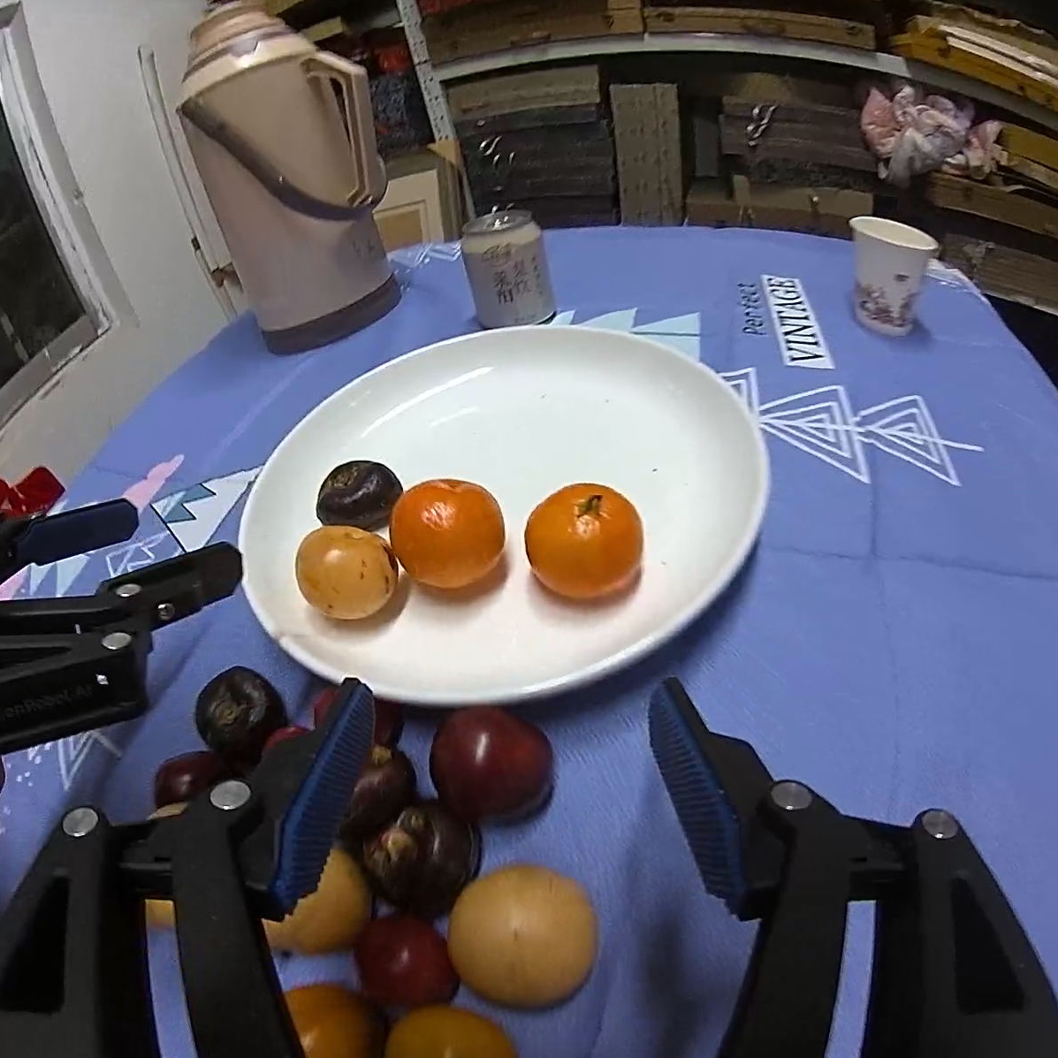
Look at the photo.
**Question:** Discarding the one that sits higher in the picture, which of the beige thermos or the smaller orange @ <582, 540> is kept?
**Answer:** The smaller orange

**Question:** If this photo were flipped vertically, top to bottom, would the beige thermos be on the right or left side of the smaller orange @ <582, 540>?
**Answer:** Left

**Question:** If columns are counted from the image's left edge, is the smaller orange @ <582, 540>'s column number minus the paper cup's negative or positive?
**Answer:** Negative

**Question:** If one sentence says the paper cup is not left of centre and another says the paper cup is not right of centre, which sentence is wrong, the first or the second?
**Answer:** The second

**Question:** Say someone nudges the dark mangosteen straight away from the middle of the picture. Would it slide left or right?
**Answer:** Left

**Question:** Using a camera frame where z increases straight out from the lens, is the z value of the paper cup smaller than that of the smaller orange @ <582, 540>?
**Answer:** No

